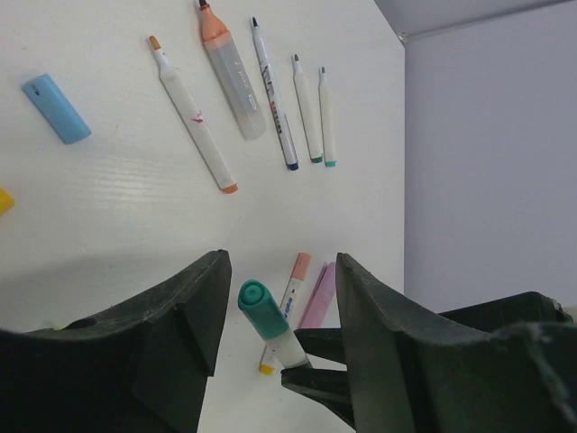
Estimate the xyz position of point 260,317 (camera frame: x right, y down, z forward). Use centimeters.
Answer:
(-1.2, 3.6, 13.0)

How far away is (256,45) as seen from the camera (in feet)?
0.962

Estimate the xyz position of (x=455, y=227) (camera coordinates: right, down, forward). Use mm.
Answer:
(344, 17, 739)

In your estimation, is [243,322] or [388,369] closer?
[388,369]

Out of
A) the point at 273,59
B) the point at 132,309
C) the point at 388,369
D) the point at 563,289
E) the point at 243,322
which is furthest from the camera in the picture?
the point at 563,289

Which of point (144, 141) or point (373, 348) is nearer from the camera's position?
point (373, 348)

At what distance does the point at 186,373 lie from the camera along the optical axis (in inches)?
3.55

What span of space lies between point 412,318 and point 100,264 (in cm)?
16.7

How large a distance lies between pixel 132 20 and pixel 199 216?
123mm

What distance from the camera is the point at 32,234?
0.158 metres

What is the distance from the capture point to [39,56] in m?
0.159

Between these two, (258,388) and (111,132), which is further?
(258,388)

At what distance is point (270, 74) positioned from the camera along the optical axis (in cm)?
30.5

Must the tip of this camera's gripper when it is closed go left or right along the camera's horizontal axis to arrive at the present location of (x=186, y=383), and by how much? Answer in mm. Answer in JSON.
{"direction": "left", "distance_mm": 23}

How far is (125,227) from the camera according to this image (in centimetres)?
19.8

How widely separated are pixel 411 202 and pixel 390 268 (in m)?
0.195

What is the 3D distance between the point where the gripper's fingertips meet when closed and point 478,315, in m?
0.097

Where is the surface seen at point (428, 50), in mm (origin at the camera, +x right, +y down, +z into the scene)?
(297, -368, 761)

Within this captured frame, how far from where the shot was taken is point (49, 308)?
164mm

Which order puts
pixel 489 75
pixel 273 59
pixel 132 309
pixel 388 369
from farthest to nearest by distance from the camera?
pixel 489 75, pixel 273 59, pixel 132 309, pixel 388 369

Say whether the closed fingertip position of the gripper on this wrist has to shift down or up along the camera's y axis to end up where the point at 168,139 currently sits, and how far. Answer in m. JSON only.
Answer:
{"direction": "up", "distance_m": 0.067}

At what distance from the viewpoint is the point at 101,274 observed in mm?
186

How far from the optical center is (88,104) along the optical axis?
0.179m

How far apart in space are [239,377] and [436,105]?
697 mm

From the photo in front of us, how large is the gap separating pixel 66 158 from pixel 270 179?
173 mm

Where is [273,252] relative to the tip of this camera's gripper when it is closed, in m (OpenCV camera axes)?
(-0.013, 0.013, 0.176)

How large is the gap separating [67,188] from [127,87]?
6.7cm
